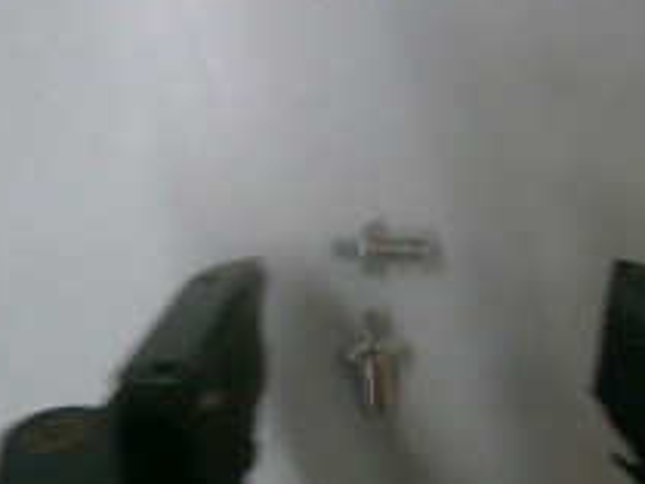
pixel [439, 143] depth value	11.8 cm.
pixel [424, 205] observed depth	11.7 cm.
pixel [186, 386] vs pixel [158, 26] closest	Pixel [186, 386].
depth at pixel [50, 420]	6.5 cm.
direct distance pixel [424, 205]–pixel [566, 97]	3.2 cm.
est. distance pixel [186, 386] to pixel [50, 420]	1.3 cm.
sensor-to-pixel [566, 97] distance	11.7 cm.
